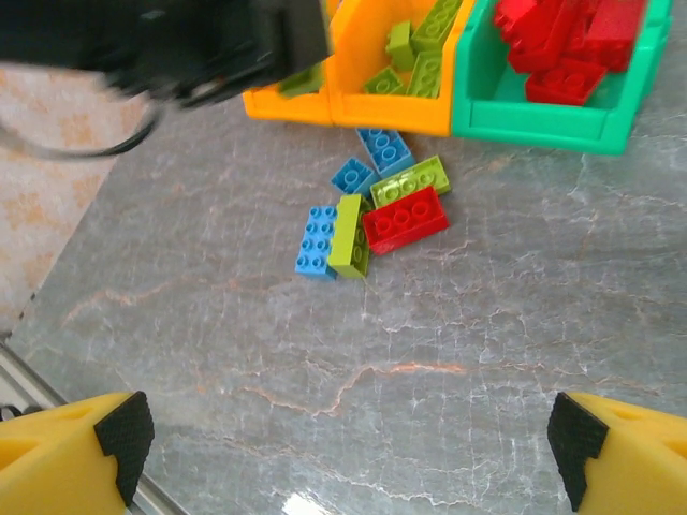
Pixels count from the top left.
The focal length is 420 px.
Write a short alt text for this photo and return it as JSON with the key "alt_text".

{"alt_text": "Blue, lime green and red toy bricks on a grey marbled surface, near orange and green bins of more bricks"}

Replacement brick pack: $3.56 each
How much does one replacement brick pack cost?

$3.56

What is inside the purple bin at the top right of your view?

The bin at the top right is green, not purple, and it holds red toy bricks.

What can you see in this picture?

A small cluster of colourful toy bricks lies on a grey marbled surface below bins of sorted bricks, with a blurry dark object at the top left and yellow and black gripper fingers at the lower edges.

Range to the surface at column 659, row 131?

The distance from the camera to the surface at column 659, row 131 comes out to 295 mm.

